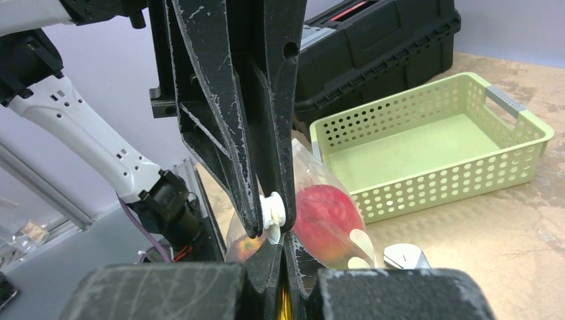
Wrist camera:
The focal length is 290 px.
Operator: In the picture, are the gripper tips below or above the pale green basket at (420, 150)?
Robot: below
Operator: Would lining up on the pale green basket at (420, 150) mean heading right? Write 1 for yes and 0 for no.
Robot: 1
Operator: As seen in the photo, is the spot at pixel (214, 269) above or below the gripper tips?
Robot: below
